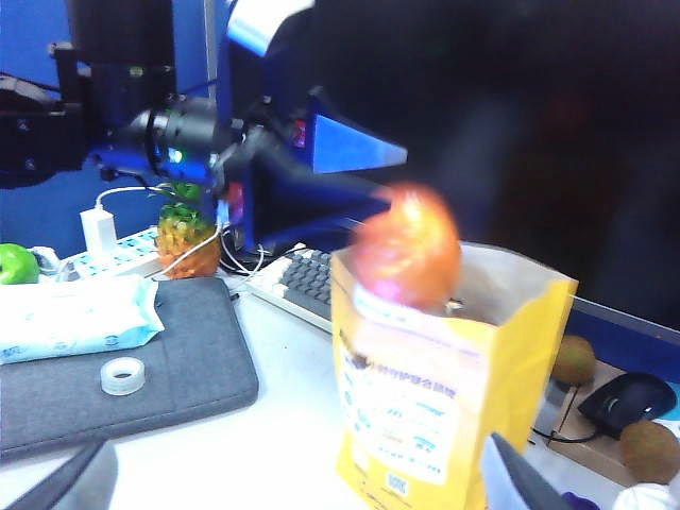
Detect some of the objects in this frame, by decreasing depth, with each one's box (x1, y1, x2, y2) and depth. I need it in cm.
1. white power adapter: [80, 207, 117, 258]; 78.8 cm
2. white keyboard: [246, 249, 332, 333]; 77.2 cm
3. green apple: [0, 243, 39, 284]; 68.3 cm
4. brown kiwi: [551, 335, 596, 386]; 61.8 cm
5. dark gray mat: [0, 277, 258, 461]; 61.3 cm
6. white wet wipes pack: [0, 275, 164, 364]; 59.9 cm
7. white tape roll: [100, 357, 146, 396]; 57.5 cm
8. black computer mouse: [578, 372, 677, 439]; 54.8 cm
9. black monitor: [294, 0, 680, 329]; 47.9 cm
10. brown kiwi: [619, 421, 680, 484]; 47.5 cm
11. yellow paper bag: [332, 243, 576, 510]; 36.1 cm

